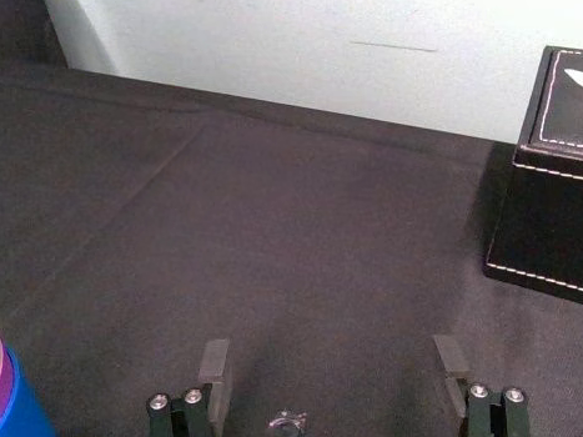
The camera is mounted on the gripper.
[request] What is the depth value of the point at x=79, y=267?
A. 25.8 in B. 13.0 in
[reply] B
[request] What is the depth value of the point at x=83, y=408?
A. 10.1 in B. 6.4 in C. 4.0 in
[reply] A
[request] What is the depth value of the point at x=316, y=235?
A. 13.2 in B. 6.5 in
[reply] A
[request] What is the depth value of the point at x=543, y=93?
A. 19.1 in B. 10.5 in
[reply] B
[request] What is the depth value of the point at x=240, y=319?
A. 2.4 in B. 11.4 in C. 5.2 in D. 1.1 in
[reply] B
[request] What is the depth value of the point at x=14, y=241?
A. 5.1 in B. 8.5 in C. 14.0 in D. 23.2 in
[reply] C
